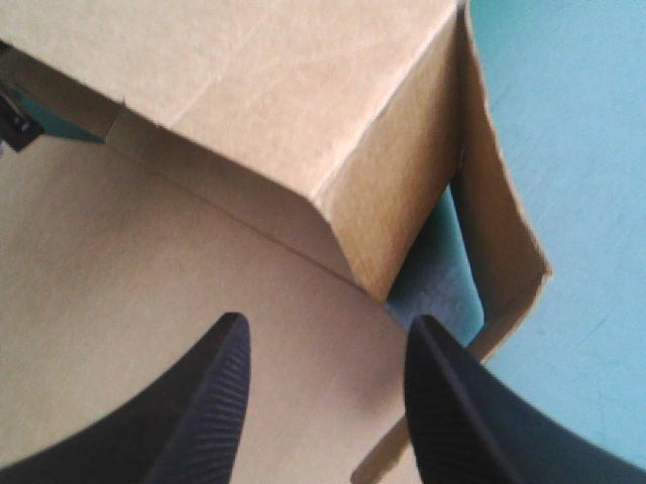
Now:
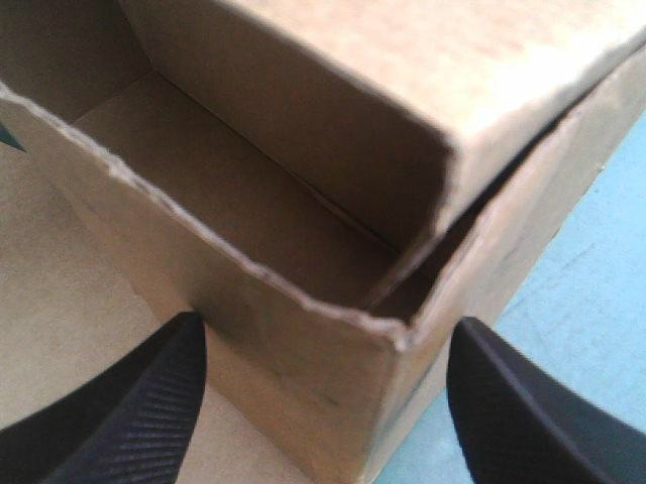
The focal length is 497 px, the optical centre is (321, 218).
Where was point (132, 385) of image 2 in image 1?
on the gripper
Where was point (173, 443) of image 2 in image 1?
on the gripper
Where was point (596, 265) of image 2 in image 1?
[517, 102]
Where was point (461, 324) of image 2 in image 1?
on the gripper
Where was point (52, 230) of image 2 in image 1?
[148, 192]
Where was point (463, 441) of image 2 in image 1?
on the gripper
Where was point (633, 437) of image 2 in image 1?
on the gripper
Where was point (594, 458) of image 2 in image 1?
on the gripper
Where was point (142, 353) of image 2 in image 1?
on the gripper
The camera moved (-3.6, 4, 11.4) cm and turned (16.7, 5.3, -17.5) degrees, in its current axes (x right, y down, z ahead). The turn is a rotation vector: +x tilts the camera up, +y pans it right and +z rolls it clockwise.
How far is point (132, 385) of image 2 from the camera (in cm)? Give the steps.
In image 1: it moves with the camera, so can't triangulate
Depth by eye ~ 8.4 cm
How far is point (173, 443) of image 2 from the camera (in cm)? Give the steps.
In image 1: it moves with the camera, so can't triangulate
Depth by eye ~ 10.1 cm
